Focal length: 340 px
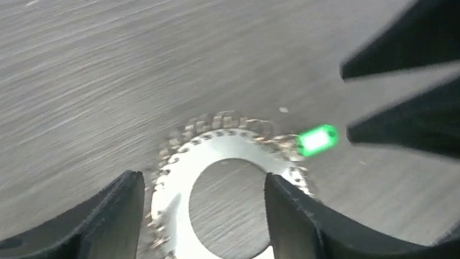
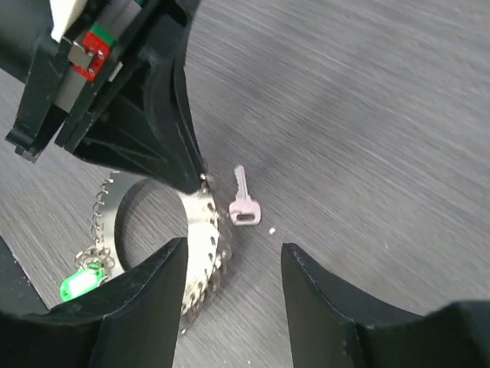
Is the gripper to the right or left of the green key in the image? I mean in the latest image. right
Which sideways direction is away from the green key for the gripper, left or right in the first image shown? left
